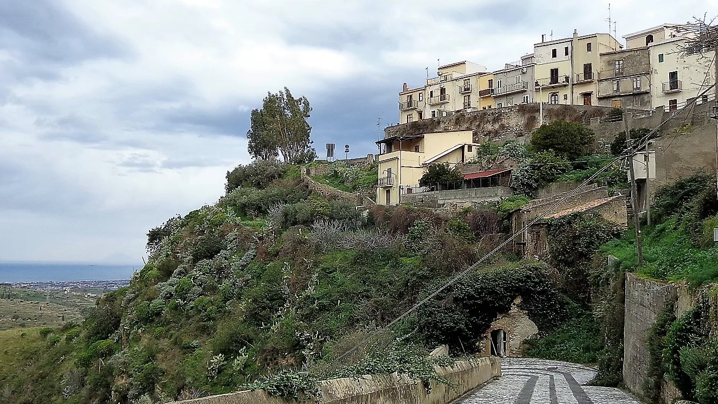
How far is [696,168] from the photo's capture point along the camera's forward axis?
29.9m

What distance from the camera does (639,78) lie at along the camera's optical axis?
58746 mm

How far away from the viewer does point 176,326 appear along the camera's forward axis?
37.2 metres

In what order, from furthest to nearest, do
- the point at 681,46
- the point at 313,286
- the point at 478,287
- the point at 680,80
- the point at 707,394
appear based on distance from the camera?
the point at 680,80 → the point at 313,286 → the point at 478,287 → the point at 681,46 → the point at 707,394

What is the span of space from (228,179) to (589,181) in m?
39.0

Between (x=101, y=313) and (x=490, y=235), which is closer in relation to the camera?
(x=490, y=235)

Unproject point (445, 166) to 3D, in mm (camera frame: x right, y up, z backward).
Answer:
(6223, 2544, -48209)

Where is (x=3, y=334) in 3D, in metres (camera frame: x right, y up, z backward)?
(-26.48, -9.89, -50.79)

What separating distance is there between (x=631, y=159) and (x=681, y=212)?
4.89 meters

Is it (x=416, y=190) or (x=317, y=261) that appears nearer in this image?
(x=317, y=261)

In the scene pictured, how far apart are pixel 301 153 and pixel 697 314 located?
61.7 m

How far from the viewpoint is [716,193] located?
20.7m

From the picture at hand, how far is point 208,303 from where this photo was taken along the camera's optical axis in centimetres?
3770

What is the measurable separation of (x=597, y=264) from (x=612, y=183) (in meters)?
8.53

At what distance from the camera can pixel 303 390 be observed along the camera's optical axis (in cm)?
569

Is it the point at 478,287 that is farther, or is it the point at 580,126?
the point at 580,126

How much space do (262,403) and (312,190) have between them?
5059 centimetres

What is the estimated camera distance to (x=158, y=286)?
43051mm

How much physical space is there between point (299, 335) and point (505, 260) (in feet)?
36.1

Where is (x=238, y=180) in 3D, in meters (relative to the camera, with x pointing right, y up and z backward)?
(-11.70, 2.06, -65.34)

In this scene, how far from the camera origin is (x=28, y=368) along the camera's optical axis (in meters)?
42.1

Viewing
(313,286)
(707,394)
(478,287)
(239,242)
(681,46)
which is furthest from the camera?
(239,242)

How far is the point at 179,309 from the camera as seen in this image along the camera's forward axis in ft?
128
